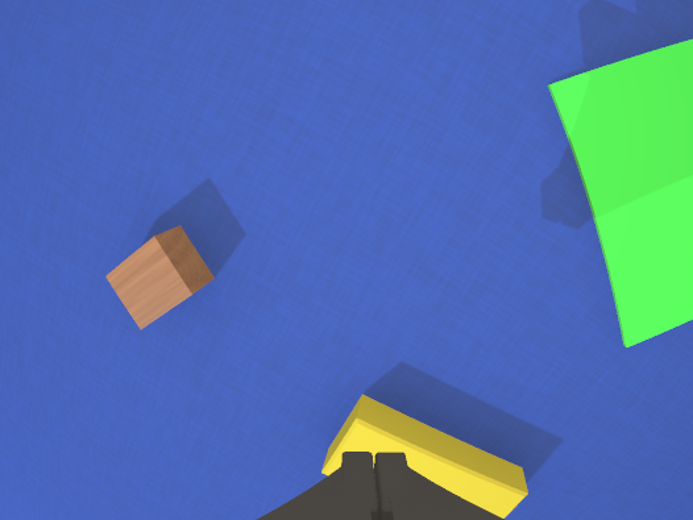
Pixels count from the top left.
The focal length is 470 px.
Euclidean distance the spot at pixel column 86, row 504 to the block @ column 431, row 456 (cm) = 22.3
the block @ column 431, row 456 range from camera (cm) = 16.2
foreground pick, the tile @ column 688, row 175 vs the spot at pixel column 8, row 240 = tile @ column 688, row 175
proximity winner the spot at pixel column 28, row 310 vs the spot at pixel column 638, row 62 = spot at pixel column 638, row 62
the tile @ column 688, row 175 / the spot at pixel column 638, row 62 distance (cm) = 4.4
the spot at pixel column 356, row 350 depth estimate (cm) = 17.7
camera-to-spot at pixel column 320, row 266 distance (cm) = 17.0
